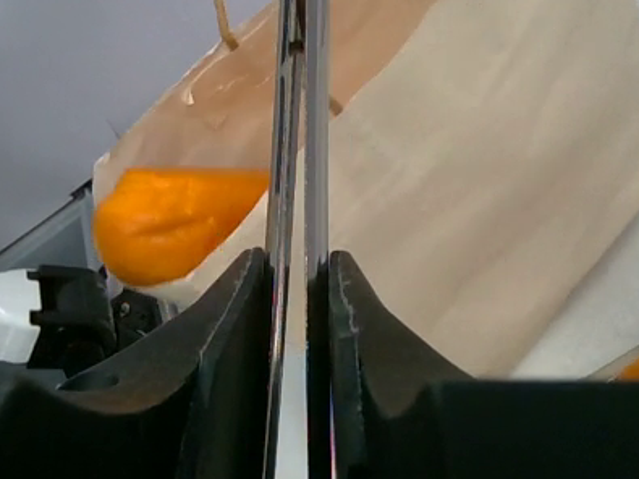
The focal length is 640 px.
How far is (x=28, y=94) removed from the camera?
0.72 meters

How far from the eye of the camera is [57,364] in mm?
553

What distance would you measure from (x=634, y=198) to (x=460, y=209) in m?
0.23

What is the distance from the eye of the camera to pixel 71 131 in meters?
0.78

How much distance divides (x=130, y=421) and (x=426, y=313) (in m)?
0.30

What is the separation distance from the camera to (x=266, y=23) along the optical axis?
0.31 metres

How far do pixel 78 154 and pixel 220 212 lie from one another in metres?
0.60

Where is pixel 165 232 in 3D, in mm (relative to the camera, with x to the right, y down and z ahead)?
(-63, -3, 262)

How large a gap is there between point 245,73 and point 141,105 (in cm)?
51.7

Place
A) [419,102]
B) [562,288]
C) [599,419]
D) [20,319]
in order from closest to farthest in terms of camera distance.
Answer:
[599,419] → [419,102] → [562,288] → [20,319]

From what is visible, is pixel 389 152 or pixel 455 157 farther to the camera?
pixel 455 157

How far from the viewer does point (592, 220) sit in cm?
44.0

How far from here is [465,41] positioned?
266mm

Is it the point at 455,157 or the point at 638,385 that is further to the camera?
the point at 455,157

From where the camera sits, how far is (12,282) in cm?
53.5

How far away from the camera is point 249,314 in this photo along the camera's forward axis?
11.6 cm

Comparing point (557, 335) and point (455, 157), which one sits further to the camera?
point (557, 335)

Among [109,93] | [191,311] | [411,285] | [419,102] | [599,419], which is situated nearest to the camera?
[599,419]

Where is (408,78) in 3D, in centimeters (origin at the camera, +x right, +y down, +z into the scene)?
(3.7, -6.7, 25.7)

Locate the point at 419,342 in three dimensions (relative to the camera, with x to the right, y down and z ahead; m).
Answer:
(0.015, 0.015, 0.093)

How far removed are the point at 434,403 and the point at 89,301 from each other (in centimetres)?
56.8

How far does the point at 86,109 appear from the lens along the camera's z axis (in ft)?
2.49

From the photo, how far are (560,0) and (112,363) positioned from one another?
11.26 inches
